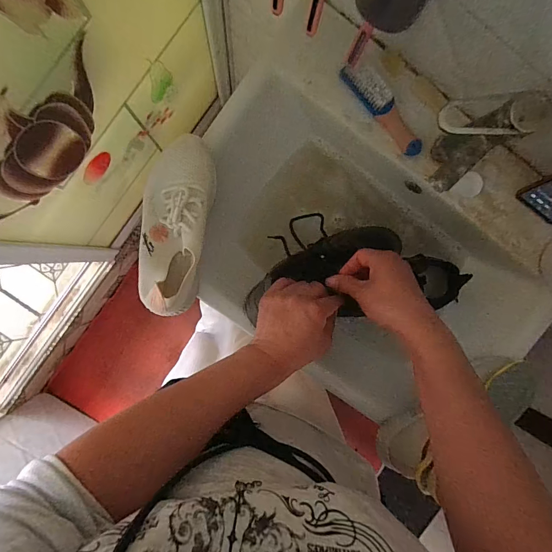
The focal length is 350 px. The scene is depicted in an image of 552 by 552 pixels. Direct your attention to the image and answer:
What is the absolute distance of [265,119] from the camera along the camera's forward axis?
56.4 centimetres

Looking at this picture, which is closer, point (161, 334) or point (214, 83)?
point (214, 83)

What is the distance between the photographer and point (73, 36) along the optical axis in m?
0.438

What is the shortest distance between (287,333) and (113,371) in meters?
1.244

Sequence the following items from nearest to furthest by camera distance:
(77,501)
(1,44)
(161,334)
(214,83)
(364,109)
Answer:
1. (77,501)
2. (1,44)
3. (364,109)
4. (214,83)
5. (161,334)

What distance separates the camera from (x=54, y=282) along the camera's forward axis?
1.146m

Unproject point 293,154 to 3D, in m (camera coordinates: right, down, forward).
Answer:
(0.032, -0.214, 0.615)

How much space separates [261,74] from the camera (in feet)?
1.739

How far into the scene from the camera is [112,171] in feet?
2.492

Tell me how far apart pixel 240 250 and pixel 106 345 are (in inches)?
41.33

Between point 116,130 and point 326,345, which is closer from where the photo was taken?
point 326,345

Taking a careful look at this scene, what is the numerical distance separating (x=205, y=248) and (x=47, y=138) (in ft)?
0.927

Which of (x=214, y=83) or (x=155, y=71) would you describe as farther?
(x=214, y=83)

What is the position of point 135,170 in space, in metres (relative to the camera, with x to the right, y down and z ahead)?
(-0.339, -0.254, 0.842)

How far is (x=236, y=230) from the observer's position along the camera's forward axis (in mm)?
626

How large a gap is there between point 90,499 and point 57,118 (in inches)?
19.77

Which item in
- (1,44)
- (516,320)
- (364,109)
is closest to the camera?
(1,44)

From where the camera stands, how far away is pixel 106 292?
52.63 inches

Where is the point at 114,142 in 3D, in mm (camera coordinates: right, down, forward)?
(-321, -265, 694)

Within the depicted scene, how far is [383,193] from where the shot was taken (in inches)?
24.90

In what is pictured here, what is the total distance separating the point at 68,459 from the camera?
0.261 m

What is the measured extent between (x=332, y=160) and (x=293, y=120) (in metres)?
0.096

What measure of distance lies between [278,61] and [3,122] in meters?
0.378
